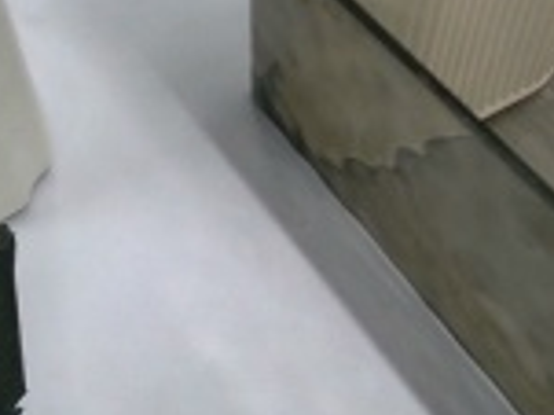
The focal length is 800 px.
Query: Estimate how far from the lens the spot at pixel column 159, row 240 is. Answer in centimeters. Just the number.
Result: 23.6
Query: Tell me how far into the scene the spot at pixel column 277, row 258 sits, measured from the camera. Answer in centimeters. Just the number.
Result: 23.5
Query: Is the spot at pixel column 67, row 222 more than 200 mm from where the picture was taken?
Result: yes
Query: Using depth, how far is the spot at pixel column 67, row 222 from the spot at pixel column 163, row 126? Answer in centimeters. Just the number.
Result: 4.5
